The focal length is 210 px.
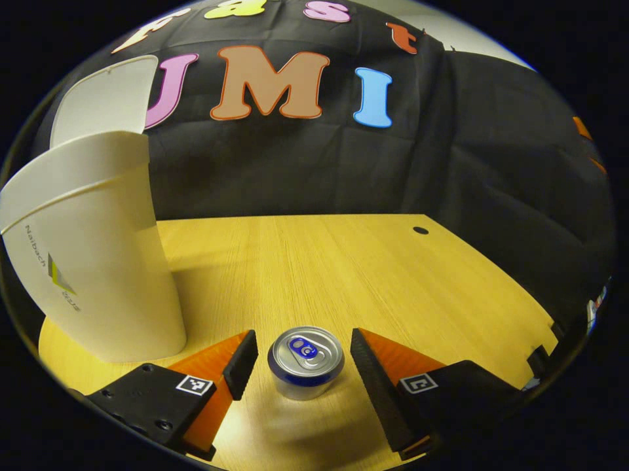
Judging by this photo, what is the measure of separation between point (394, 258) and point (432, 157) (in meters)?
0.497

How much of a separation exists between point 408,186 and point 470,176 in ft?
0.903

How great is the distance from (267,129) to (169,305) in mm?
549

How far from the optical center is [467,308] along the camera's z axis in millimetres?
296

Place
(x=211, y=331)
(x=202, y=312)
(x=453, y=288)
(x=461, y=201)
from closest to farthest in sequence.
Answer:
(x=211, y=331)
(x=202, y=312)
(x=453, y=288)
(x=461, y=201)

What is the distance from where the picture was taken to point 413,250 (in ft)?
1.611

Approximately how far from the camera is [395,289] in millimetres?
351

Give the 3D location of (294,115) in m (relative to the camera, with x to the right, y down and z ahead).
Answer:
(-0.053, -0.398, 0.509)

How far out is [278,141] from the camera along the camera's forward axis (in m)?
0.545

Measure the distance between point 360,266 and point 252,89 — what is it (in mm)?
587

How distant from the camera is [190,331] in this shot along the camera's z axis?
0.753 feet

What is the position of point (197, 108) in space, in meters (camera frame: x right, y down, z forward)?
(-0.315, -0.401, 0.399)

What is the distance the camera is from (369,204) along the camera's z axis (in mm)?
752

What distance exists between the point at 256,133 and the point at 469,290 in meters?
0.704

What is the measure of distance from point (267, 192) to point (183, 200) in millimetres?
277

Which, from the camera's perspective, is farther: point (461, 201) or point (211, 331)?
point (461, 201)

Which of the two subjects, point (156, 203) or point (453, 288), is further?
point (156, 203)

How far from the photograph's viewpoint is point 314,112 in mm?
519

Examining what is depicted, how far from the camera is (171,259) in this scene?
37.3cm

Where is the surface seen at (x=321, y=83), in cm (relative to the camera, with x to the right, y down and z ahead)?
(2.9, -52.1, 46.3)

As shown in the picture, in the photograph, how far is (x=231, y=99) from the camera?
0.411m

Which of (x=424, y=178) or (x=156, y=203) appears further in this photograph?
(x=424, y=178)

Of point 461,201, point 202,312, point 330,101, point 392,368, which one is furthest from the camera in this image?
point 461,201
